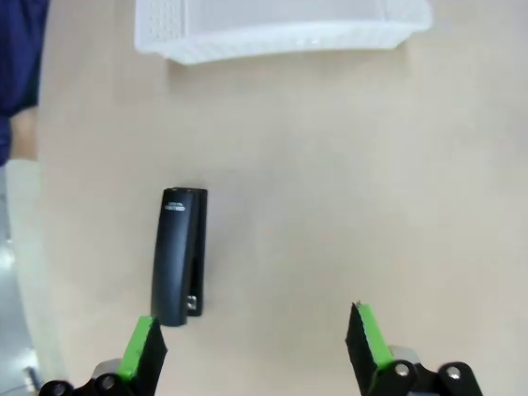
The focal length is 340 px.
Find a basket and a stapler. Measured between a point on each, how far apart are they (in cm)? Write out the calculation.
Basket: pixel (210, 39), depth ≈ 21.6 cm
Stapler: pixel (180, 254), depth ≈ 26.6 cm
Difference across the image ≈ 15.7 cm
Depth difference = 26.6 - 21.6 = 5.0 cm
Total distance = sqrt(difference across the image^2 + depth difference^2) = sqrt(15.7^2 + 5.0^2) = 16.5 cm
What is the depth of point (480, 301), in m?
0.264
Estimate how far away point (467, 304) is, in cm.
26.7
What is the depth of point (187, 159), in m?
0.301
